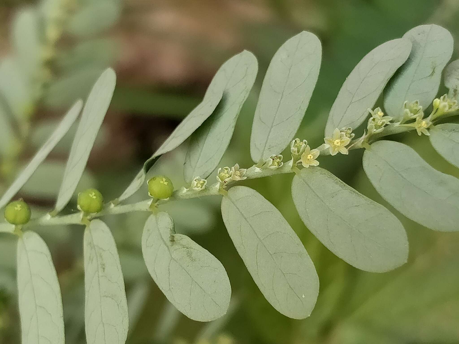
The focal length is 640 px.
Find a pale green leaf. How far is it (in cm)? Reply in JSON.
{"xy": [86, 136], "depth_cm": 5.2}
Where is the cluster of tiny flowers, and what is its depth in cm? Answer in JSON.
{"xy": [230, 174], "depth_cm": 4.8}
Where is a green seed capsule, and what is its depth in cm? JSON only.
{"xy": [17, 213], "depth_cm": 5.4}
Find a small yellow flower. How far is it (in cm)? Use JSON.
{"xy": [337, 143], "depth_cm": 4.6}
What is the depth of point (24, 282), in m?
0.053
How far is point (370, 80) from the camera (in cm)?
4.6
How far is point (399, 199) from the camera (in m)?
0.044
